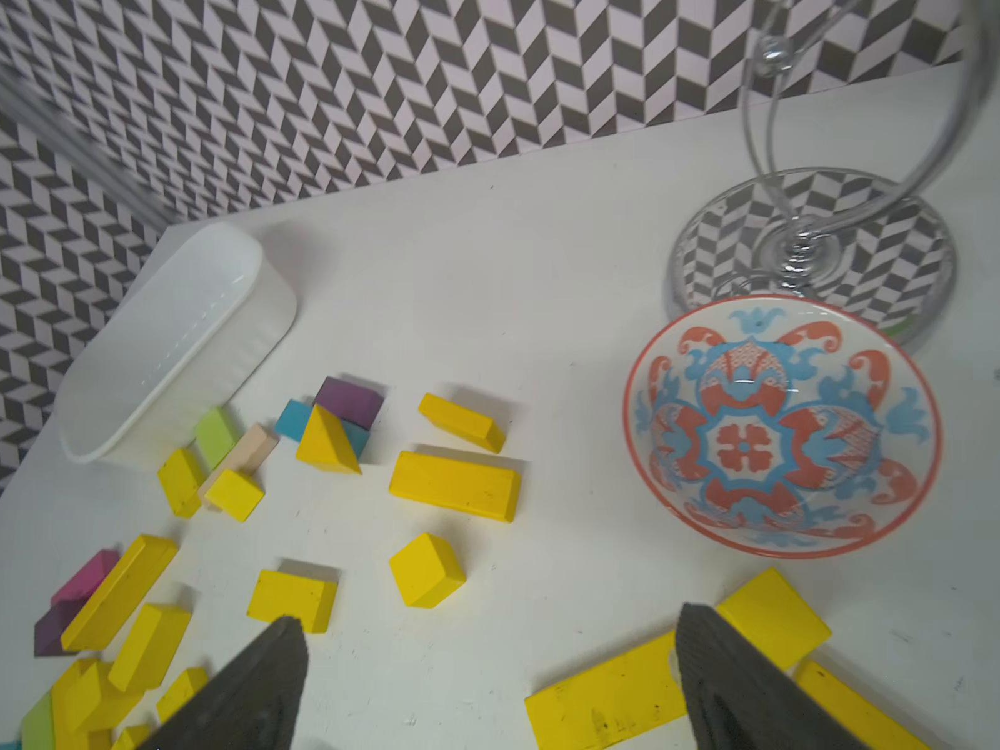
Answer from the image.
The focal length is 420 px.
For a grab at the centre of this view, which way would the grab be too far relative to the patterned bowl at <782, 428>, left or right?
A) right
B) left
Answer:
B
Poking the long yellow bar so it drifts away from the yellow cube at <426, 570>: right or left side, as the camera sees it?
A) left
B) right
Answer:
A
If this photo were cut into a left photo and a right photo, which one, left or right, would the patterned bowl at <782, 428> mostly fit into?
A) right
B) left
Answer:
A
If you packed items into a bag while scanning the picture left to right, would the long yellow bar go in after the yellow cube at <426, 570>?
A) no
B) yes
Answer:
B
